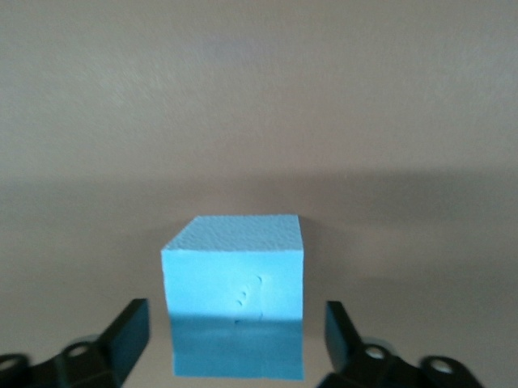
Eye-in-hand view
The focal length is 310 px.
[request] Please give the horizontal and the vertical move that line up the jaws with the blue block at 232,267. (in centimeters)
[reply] 0.1 to the left; 3.4 up
